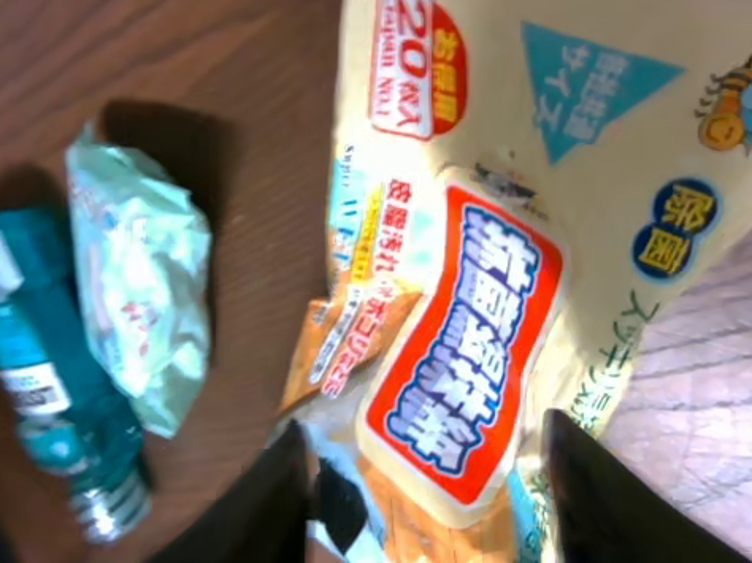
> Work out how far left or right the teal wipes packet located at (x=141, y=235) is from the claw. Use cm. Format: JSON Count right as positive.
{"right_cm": -9.9}
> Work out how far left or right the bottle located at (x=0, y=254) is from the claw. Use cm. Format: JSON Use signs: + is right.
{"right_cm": -18.1}
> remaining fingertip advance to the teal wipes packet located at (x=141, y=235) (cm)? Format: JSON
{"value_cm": 10.1}
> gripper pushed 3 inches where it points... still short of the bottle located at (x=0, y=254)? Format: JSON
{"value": true}
